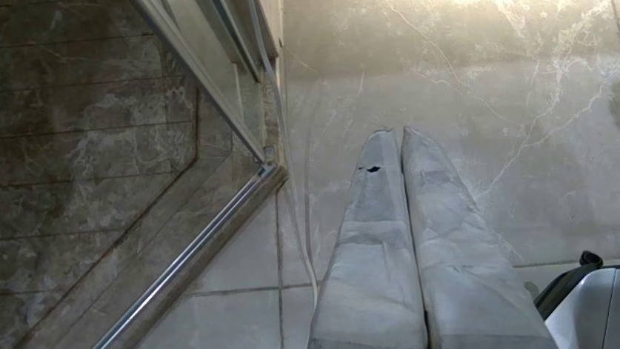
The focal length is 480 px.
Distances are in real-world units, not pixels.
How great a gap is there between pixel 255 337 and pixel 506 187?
431 millimetres

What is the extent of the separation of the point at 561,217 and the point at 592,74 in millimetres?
249

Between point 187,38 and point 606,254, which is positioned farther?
point 606,254

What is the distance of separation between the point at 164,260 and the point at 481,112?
1.726ft

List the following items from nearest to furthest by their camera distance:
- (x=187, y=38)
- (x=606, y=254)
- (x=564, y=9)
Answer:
(x=187, y=38)
(x=606, y=254)
(x=564, y=9)

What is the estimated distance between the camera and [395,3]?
0.81 metres

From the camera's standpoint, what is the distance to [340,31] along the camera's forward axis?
809 millimetres

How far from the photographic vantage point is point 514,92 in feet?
2.46

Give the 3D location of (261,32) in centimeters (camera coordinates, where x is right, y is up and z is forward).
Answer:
(-6.7, 19.7, 67.4)

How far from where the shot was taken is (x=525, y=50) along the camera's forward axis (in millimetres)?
768

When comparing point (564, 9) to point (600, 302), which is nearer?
point (600, 302)

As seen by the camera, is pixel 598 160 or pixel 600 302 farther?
pixel 598 160

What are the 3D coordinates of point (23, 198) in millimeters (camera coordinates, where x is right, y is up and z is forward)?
(-417, -36, 745)

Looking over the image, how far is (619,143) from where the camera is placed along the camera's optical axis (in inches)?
28.10

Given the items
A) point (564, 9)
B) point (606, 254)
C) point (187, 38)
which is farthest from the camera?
point (564, 9)

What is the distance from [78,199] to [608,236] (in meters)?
0.79

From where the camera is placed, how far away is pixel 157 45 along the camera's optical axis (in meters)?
0.80

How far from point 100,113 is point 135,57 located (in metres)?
0.11

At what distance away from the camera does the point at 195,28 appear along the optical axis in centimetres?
46.5

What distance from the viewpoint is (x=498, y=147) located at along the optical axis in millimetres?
732

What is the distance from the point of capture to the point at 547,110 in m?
0.74

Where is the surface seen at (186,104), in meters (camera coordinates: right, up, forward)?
(-0.192, 0.110, 0.774)

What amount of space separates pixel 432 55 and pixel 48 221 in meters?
0.64
